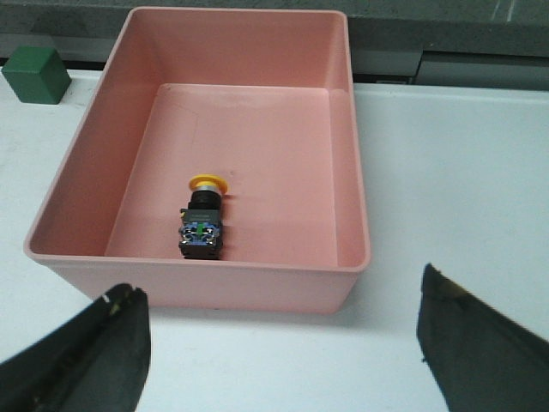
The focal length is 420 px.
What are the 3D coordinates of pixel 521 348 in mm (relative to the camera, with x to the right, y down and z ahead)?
(44, 27, 75)

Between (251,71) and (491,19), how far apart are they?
0.277 metres

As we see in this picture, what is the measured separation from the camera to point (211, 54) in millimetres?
509

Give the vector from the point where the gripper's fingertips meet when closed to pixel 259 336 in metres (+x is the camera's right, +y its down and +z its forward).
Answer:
(-0.013, 0.086, 0.240)

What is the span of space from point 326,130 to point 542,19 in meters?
0.266

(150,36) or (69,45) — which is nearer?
(150,36)

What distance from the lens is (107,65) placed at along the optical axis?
1.352ft

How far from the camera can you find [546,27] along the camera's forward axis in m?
0.466

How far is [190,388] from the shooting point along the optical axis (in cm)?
33.4

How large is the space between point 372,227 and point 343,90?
140 mm

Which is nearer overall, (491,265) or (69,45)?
(491,265)

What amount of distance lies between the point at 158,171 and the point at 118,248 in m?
0.098

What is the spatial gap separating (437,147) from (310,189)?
0.159 meters

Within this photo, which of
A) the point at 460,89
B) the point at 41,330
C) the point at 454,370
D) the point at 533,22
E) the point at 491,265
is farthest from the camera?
the point at 460,89

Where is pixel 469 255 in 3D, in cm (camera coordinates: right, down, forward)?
(18.7, 5.6, 40.2)

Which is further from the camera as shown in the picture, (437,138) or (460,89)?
(460,89)

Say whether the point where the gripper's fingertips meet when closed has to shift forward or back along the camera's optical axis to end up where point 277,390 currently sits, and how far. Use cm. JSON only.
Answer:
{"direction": "forward", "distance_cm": 21.5}

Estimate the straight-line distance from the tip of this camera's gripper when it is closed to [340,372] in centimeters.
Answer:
25.3

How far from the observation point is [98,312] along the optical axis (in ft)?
0.307

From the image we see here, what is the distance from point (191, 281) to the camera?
1.026 ft

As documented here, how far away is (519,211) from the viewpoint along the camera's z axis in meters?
0.431

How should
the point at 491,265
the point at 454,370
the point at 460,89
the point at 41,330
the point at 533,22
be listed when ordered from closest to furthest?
the point at 454,370
the point at 41,330
the point at 491,265
the point at 533,22
the point at 460,89

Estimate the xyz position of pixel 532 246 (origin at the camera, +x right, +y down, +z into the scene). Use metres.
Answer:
(0.248, 0.048, 0.407)

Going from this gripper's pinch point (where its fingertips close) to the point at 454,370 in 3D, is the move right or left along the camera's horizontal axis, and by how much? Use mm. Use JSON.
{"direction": "right", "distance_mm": 37}

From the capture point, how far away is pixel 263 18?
46.8 cm

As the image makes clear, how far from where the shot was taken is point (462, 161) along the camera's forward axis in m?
0.471

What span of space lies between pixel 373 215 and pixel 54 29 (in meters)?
0.440
